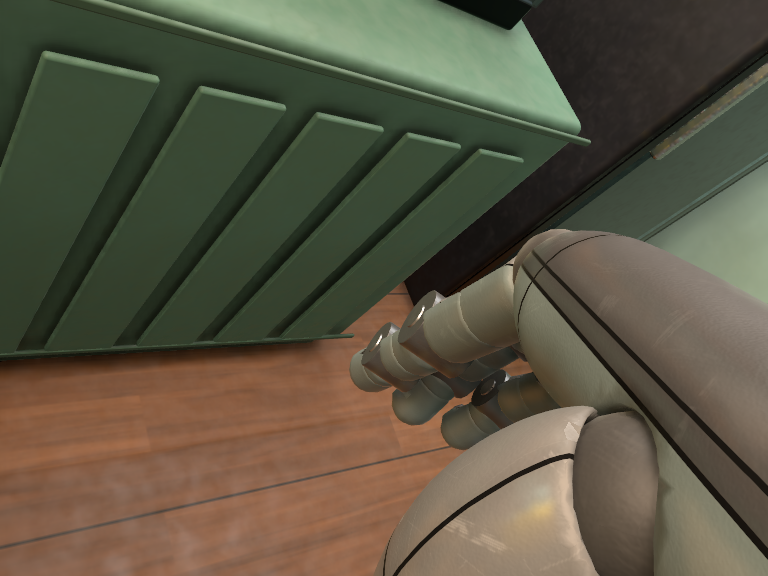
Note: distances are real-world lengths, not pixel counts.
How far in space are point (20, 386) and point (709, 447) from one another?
59.44 inches

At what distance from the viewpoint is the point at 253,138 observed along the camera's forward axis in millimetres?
939

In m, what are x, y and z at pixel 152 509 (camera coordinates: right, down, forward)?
(-0.477, 0.457, 1.392)

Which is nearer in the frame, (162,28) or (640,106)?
(162,28)

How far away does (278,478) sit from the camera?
1.604 m

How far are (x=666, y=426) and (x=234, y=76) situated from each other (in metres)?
0.856

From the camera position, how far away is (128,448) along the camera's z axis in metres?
1.427

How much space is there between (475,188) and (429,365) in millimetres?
1129

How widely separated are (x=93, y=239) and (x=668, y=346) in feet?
3.594

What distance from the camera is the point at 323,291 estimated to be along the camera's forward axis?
154.2cm

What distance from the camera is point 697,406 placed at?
0.078m

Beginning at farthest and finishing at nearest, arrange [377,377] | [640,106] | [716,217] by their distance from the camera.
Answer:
[716,217] > [640,106] > [377,377]

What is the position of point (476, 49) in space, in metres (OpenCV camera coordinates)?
(0.160, -0.413, 1.169)

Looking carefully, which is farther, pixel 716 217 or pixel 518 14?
pixel 716 217

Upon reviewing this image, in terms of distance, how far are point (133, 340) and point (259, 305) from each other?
277mm

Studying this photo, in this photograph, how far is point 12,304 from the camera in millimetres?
1105

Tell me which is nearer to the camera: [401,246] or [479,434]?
[479,434]

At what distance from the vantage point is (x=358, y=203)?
1195 mm

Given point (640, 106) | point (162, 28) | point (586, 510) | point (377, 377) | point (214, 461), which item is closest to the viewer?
point (586, 510)

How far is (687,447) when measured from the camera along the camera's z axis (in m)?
0.076

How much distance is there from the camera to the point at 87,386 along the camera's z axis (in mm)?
1442

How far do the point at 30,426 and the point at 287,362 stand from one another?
64.4cm

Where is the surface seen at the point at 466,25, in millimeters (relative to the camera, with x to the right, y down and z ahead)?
(146, -466, 1198)
